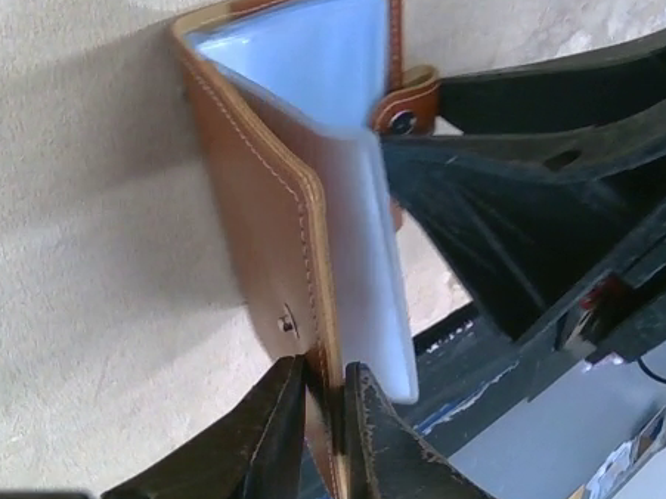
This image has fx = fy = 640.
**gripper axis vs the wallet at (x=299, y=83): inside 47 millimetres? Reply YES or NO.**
YES

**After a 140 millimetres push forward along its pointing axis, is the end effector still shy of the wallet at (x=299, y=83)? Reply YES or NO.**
NO

